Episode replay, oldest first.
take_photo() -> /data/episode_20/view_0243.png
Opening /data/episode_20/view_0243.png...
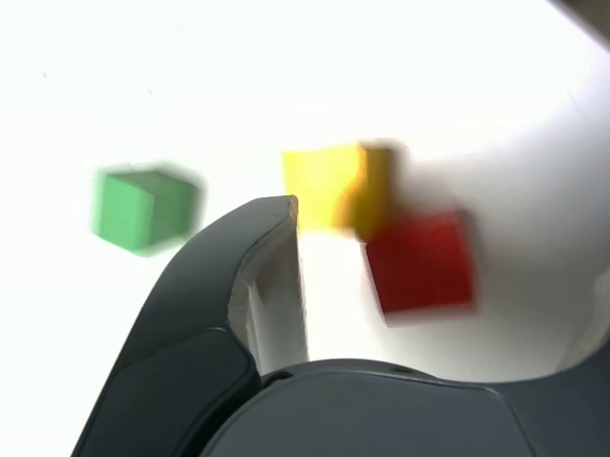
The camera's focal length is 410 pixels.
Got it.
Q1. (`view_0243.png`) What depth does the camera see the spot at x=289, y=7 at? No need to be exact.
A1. 21 cm.

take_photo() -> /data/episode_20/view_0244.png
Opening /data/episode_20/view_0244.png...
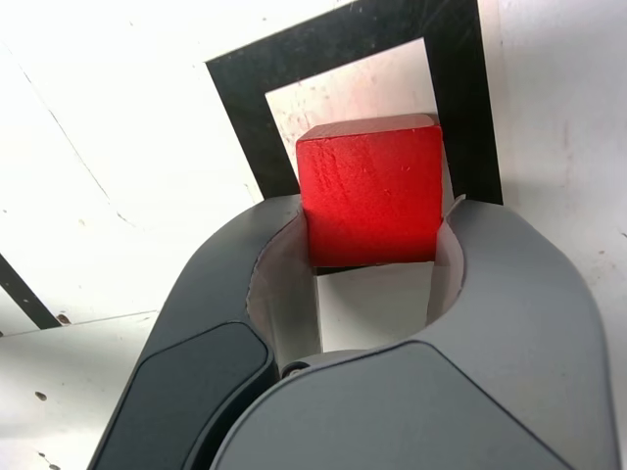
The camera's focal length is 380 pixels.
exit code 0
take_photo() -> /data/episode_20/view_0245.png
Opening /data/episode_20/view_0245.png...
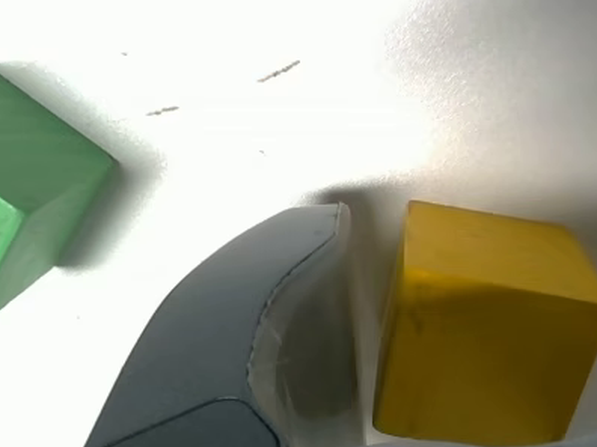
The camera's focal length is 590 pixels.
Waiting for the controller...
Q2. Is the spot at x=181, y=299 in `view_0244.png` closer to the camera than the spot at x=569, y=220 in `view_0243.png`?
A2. Yep.

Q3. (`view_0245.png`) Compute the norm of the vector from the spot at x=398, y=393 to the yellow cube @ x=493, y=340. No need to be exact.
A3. 2 cm.

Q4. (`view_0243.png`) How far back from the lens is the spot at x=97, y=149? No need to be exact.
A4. 29 cm.

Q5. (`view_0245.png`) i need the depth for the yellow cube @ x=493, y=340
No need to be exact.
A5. 11 cm.

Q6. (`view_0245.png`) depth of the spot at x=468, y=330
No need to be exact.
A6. 11 cm.

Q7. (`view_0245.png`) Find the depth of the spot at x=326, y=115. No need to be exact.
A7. 14 cm.

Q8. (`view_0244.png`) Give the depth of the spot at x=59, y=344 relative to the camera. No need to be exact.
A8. 26 cm.

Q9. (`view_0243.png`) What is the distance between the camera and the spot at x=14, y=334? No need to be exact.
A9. 37 cm.

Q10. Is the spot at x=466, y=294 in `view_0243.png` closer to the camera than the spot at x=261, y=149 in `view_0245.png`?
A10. Nope.

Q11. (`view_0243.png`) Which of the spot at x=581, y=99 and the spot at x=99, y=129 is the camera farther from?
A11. The spot at x=99, y=129.

